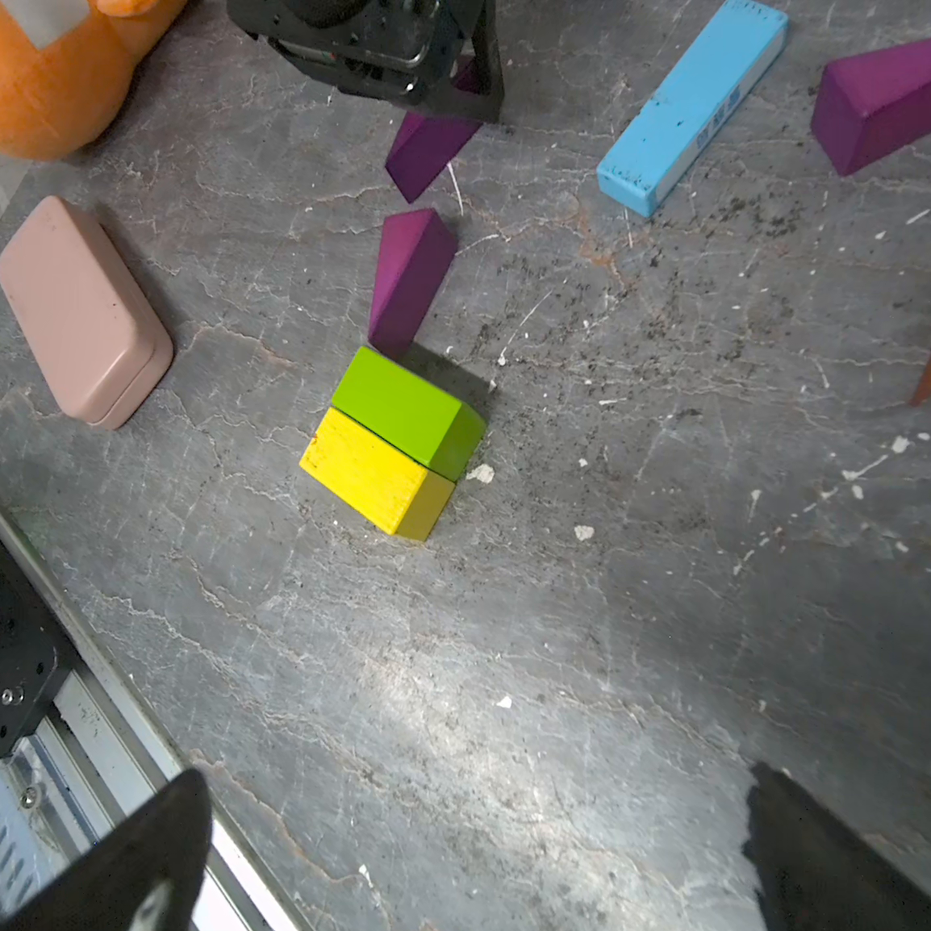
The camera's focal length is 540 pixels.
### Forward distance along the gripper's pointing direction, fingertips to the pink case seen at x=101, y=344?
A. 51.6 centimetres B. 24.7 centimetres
B

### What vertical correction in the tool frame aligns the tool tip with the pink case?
up: 1.6 centimetres

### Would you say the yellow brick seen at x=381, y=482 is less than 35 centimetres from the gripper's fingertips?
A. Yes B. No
A

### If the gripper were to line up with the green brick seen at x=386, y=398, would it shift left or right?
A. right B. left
B

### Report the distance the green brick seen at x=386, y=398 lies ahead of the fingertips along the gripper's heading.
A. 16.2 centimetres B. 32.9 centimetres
A

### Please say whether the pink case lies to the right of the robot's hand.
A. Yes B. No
B

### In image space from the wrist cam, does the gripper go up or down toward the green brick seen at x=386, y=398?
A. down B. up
B

